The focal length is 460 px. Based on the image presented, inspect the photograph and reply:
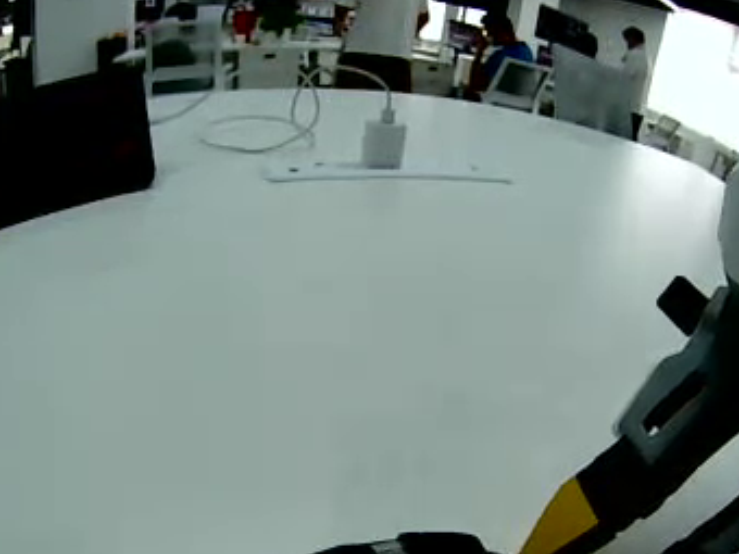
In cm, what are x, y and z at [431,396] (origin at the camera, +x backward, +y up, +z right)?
(-22.3, -5.9, 3.1)

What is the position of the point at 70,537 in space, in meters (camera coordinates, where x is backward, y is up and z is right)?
(-0.131, -0.094, -0.119)

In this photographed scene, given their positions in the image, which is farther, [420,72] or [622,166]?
[420,72]

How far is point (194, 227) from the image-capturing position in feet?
1.159

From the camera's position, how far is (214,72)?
104.35 inches

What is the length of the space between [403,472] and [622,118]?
1.807 meters

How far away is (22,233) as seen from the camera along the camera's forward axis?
335mm

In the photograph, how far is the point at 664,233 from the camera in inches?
21.08

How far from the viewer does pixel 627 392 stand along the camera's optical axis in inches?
9.69

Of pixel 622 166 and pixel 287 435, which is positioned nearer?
pixel 287 435

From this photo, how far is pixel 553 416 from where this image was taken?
22.1cm

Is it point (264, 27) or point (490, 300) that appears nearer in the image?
point (490, 300)

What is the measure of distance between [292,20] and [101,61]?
2.365 meters

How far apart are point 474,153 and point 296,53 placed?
9.409 ft

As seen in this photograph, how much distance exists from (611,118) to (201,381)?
1756mm

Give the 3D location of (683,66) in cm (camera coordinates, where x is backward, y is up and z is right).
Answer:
(-402.7, 265.6, 348.7)

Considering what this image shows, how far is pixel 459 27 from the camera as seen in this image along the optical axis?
3.787 meters

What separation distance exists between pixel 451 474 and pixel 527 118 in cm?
112.0

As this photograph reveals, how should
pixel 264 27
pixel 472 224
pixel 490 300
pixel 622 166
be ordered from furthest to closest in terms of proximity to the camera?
pixel 264 27
pixel 622 166
pixel 472 224
pixel 490 300

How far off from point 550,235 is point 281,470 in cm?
35.4

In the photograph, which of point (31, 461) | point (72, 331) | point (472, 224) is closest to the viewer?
point (31, 461)

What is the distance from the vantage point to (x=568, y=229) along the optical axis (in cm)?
45.6

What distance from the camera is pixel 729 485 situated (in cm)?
18.7
